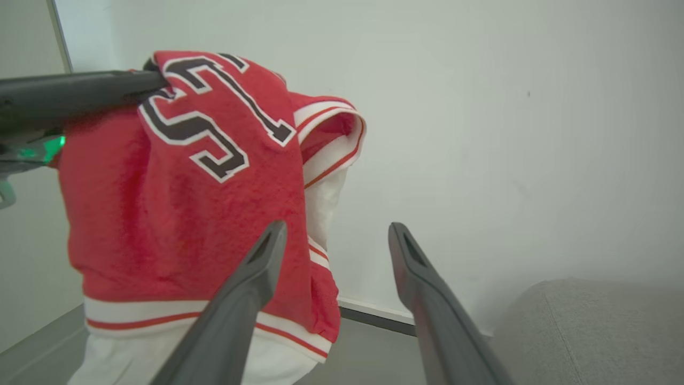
Q: The spot at (589,346) is less than 12 cm from camera, true?
A: No
Q: distance from the spot at (374,32) to the spot at (399,231)?
A: Around 49.9 cm
Q: What margin of depth does the spot at (502,245) have over the spot at (185,59)?
A: Around 40.2 cm
Q: Of the spot at (399,231) and the spot at (374,32), which sits deeper in the scene?
A: The spot at (374,32)
Q: From the camera, how far is the spot at (412,143)?
A: Around 51.5 cm
Q: From the camera, how far is the spot at (178,139)?
A: Around 12.0 cm
